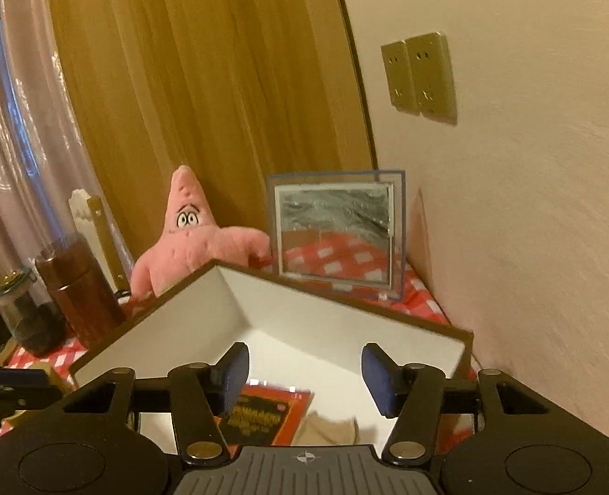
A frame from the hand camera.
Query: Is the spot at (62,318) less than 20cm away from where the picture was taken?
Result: No
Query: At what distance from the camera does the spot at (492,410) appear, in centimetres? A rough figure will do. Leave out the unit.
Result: 6
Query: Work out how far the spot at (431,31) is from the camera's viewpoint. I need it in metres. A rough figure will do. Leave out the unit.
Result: 0.27
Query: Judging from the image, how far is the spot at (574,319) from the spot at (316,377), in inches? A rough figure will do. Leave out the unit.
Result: 11
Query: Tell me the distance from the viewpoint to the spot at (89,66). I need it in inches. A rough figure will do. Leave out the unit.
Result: 18
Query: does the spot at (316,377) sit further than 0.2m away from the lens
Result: Yes
